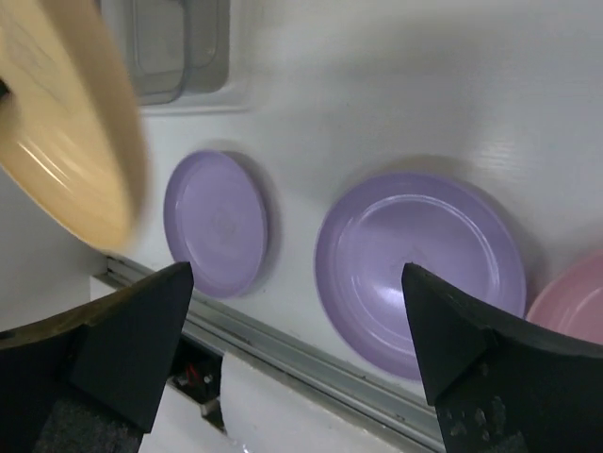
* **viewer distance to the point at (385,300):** 377 millimeters
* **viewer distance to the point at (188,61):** 465 millimeters
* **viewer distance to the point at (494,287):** 315 millimeters
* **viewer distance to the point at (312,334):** 441 millimeters
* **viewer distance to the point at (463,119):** 313 millimeters
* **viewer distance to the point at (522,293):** 289 millimeters
